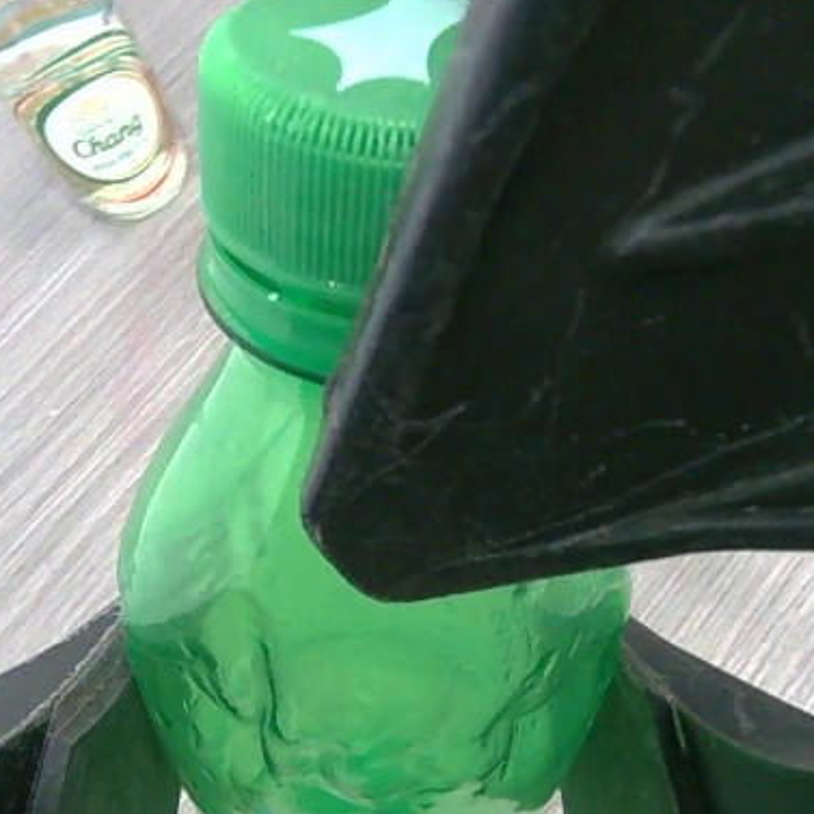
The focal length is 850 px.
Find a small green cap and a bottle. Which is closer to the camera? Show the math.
Small green cap: pixel (318, 76), depth: about 5.6 cm
Bottle: pixel (46, 33), depth: about 32.9 cm
Comparison: 5.6 < 32.9
Closer: small green cap
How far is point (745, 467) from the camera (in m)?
0.054
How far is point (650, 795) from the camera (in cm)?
9.0
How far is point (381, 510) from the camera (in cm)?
6.2
